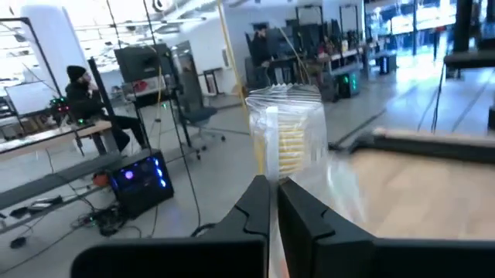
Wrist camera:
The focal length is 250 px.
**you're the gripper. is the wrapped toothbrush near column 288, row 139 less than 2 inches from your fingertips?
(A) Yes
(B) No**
(A) Yes

